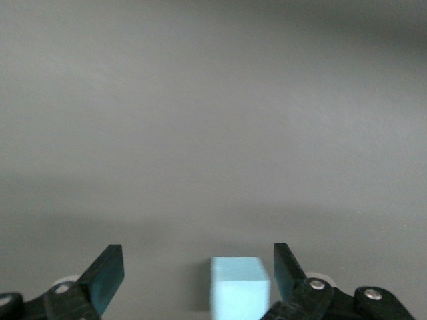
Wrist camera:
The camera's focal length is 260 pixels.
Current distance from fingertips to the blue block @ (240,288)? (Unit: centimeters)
~15.1cm

